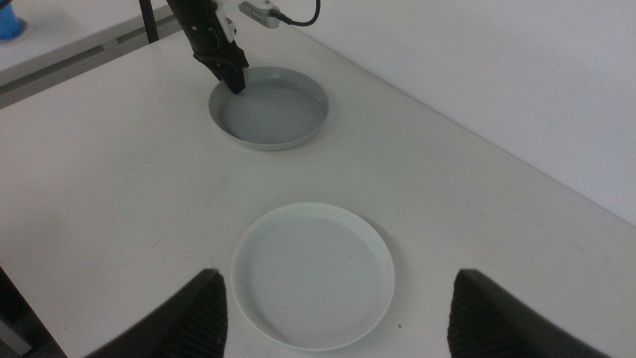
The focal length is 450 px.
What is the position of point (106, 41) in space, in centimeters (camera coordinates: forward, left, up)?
(84.1, 39.3, 25.6)

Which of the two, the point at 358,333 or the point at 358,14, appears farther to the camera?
the point at 358,14

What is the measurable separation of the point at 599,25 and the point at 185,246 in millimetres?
546

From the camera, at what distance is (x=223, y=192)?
604mm

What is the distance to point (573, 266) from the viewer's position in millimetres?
563

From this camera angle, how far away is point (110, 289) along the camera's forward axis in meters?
0.508

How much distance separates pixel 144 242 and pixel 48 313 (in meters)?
0.122

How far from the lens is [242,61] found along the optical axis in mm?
685

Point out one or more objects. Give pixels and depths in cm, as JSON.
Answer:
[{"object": "white bowl", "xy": [313, 273], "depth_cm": 52.9}, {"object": "grey-blue bowl", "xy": [270, 107], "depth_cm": 70.8}]

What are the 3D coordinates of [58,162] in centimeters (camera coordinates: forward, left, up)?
(62.3, 35.8, 2.2)

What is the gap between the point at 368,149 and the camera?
664 millimetres

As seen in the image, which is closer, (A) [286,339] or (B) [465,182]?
(A) [286,339]

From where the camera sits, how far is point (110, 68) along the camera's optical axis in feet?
2.495

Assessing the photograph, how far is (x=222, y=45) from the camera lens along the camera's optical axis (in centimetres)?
64.4

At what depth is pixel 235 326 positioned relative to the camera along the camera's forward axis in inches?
19.22

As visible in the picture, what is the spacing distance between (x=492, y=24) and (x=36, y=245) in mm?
636

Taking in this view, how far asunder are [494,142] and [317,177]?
0.936 ft
